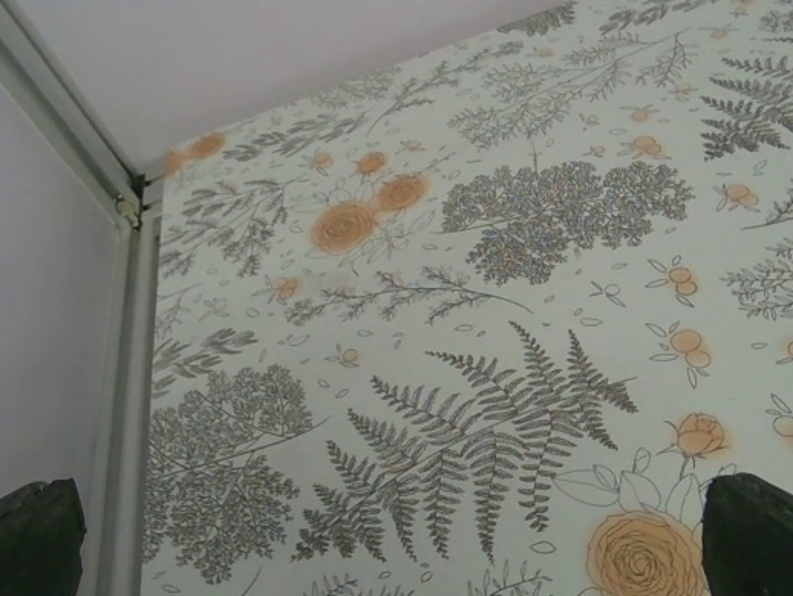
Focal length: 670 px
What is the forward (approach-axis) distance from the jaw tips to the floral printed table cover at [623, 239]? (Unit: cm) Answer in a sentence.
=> Counting only the direction the gripper points, the floral printed table cover at [623, 239] is ahead of the jaw tips by 23.9 centimetres.
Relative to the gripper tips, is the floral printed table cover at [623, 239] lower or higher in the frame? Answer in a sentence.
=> In the frame, the floral printed table cover at [623, 239] appears higher than the gripper tips.
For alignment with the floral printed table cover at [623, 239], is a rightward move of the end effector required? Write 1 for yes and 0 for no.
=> 1
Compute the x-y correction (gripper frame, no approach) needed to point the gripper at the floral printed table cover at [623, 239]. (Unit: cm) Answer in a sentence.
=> The sideways and vertical offset from the gripper's axis to the floral printed table cover at [623, 239] is 11.9 centimetres right and 5.2 centimetres down.
